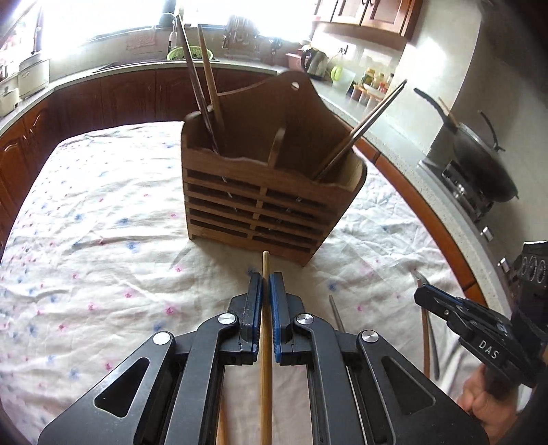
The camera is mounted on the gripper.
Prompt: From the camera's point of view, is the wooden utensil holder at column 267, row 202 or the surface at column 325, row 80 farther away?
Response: the surface at column 325, row 80

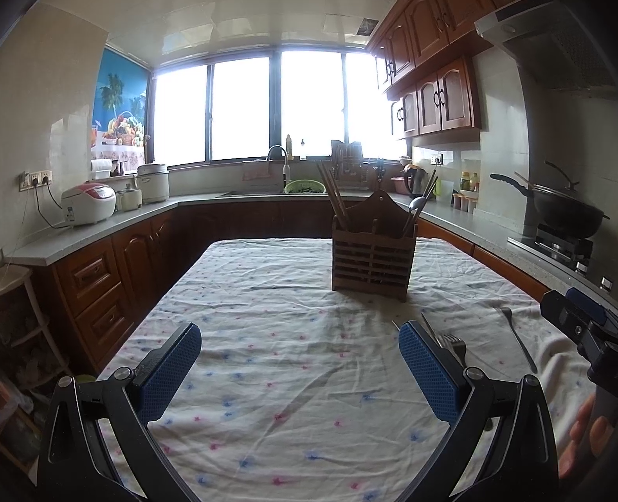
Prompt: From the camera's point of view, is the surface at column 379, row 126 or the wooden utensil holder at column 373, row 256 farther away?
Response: the surface at column 379, row 126

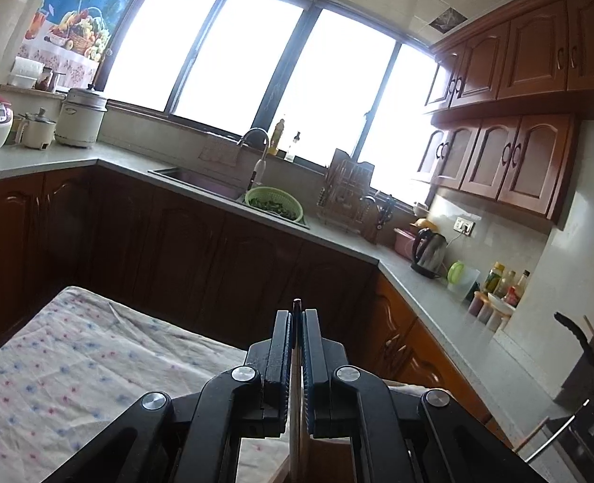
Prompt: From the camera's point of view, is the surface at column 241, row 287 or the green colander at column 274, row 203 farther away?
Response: the green colander at column 274, row 203

